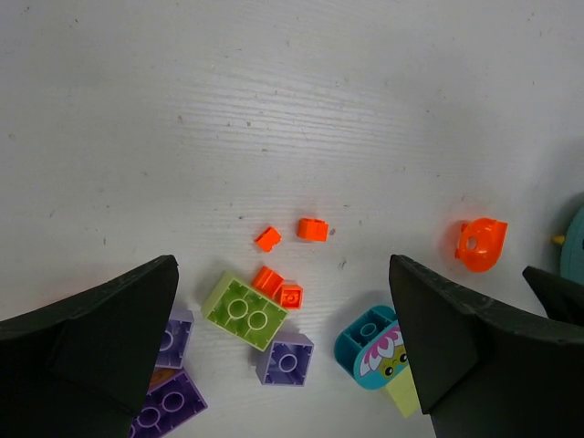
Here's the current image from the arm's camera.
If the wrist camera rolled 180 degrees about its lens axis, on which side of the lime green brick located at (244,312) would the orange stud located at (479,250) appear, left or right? left
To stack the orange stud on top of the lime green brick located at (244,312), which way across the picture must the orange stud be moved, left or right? left
